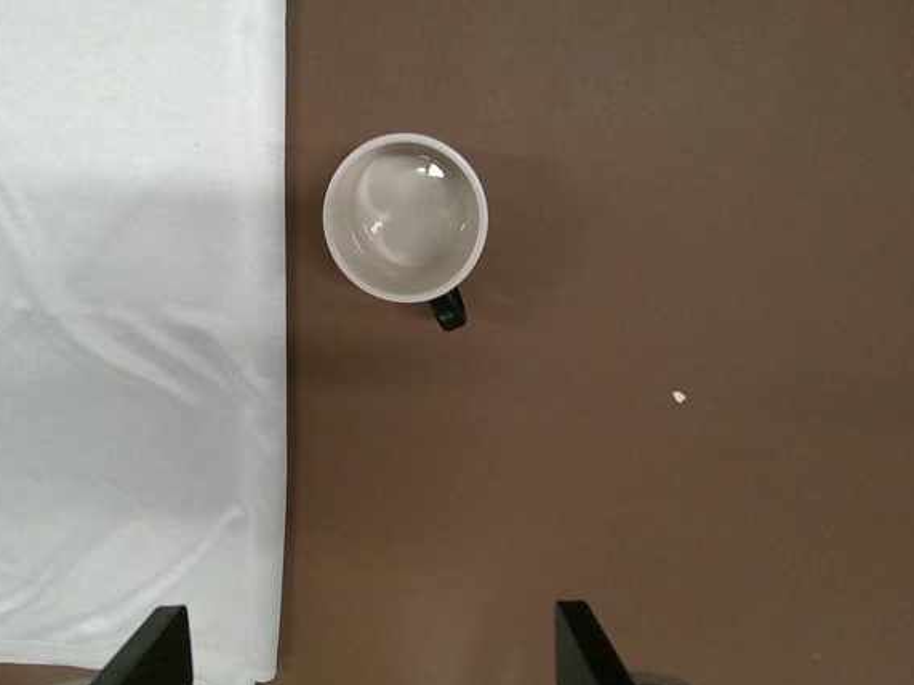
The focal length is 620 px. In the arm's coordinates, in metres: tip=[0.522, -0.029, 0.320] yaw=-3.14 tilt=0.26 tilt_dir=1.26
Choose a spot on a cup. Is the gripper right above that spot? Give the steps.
Cup: pixel (405, 216)
Going straight down, the gripper lands at: (430, 315)
Offset right in the image ~ -0.017 m
Offset up in the image ~ 0.072 m
Image right, in the arm's axes = (cos(yaw), sin(yaw)) = (cos(-3.14), sin(-3.14)) = (-1.000, -0.002)
Image up, in the arm's axes = (-sin(yaw), cos(yaw)) = (0.002, -1.000)
Move = offset right * image right + offset up * image up = -0.017 * (-1.000, -0.002) + 0.072 * (0.002, -1.000) = (0.017, -0.072) m
Goal = tip + move = (0.522, -0.029) + (0.017, -0.072) = (0.539, -0.101) m
Length of the move = sqrt(0.017**2 + (-0.072)**2) = 0.074 m
Lined up (within 0.02 m)? 0.074 >= 0.02, so no
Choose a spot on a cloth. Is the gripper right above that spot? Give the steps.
Cloth: pixel (93, 292)
Going straight down, the gripper lands at: (430, 315)
Offset right in the image ~ -0.256 m
Offset up in the image ~ 0.017 m
Image right, in the arm's axes = (cos(yaw), sin(yaw)) = (cos(-3.14), sin(-3.14)) = (-1.000, -0.002)
Image up, in the arm's axes = (-sin(yaw), cos(yaw)) = (0.002, -1.000)
Move = offset right * image right + offset up * image up = -0.256 * (-1.000, -0.002) + 0.017 * (0.002, -1.000) = (0.256, -0.016) m
Goal = tip + move = (0.522, -0.029) + (0.256, -0.016) = (0.778, -0.045) m
Length of the move = sqrt(0.256**2 + (-0.016)**2) = 0.256 m
Lined up (within 0.02 m)? 0.256 >= 0.02, so no
